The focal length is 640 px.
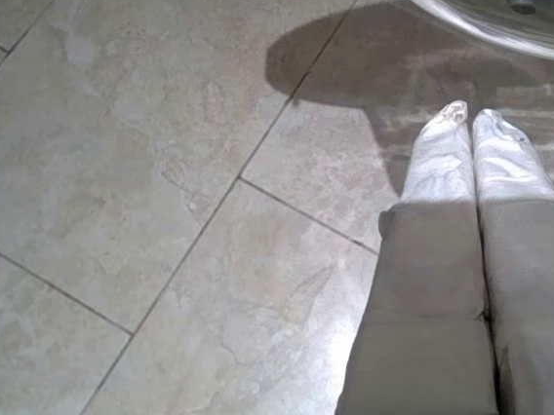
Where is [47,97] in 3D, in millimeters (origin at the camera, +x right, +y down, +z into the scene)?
(-276, -138, 851)

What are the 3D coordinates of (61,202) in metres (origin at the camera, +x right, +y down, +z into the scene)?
(-0.244, -0.008, 0.809)

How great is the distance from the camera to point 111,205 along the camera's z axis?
797 mm

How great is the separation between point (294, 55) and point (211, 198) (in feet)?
0.683

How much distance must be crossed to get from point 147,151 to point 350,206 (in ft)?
0.836

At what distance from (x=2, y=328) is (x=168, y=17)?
0.417 meters

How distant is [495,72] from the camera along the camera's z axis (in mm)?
752

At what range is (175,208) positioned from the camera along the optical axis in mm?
781

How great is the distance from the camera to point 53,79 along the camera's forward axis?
856 mm

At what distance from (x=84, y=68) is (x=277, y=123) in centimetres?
25.8

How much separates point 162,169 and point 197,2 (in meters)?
0.231

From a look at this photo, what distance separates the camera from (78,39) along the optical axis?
34.10 inches

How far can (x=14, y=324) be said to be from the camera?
77.9 cm

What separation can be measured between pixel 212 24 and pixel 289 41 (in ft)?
0.340

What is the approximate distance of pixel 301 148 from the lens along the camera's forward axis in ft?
2.533

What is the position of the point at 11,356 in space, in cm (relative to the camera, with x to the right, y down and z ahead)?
(-28.0, 16.0, 77.0)

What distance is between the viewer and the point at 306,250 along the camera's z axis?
0.739 metres

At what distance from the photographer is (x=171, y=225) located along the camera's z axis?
2.548 ft
